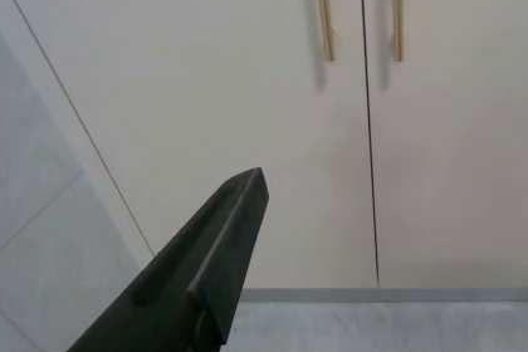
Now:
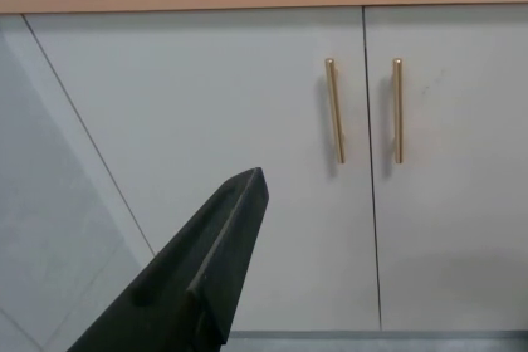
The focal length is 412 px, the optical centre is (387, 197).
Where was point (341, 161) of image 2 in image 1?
[330, 59]
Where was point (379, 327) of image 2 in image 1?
[376, 284]
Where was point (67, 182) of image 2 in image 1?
[7, 88]
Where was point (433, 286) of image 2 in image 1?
[437, 231]
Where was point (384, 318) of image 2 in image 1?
[381, 274]
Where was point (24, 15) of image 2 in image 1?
out of view
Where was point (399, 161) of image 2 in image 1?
[398, 61]
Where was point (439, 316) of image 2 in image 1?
[443, 270]
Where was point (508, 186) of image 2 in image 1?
[525, 100]
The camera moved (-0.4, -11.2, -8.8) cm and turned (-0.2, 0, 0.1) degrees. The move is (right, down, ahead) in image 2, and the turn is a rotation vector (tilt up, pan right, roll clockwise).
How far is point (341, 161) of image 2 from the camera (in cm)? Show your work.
Same point in image 1: (330, 59)
Lens distortion: small
Corrected for the turn = (330, 59) rotated by (0.2, 0, -0.1) degrees = (330, 57)
Parallax in y = 57 − 161 = -104 px
Pixels from centre = 57 − 197 = -140 px
Depth = (focal length × move down − pixels from centre × move ahead) ÷ parallax = (412 × (-11.2) − (-140) × (-8.8)) ÷ (-104) = (-4614.4 − 1232) ÷ (-104) = -5846.4 ÷ (-104) = 56.2 cm
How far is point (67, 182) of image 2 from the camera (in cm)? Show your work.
Same point in image 1: (7, 88)
Lens distortion: small
Corrected for the turn = (7, 88) rotated by (0.2, 0, -0.1) degrees = (6, 87)
Parallax in y = 87 − 182 = -95 px
Pixels from centre = 87 − 197 = -110 px
Depth = (focal length × move down − pixels from centre × move ahead) ÷ parallax = (412 × (-11.2) − (-110) × (-8.8)) ÷ (-95) = (-4614.4 − 968) ÷ (-95) = -5582.4 ÷ (-95) = 58.8 cm
